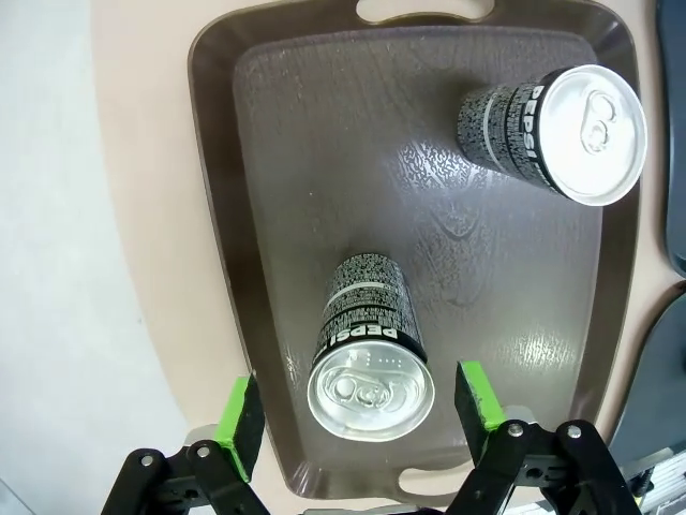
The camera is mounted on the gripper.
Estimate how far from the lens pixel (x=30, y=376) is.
I'd estimate 32.5 cm.
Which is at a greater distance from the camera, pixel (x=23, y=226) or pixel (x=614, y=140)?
I think pixel (x=23, y=226).
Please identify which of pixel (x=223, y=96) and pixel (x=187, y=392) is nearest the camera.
Pixel (x=223, y=96) sits closer.
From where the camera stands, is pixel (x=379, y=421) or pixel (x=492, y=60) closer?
Pixel (x=379, y=421) is nearer the lens.
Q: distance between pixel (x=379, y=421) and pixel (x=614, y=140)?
About 14.6 cm apart.
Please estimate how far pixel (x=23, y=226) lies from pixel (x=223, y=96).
I get 22.8 cm.
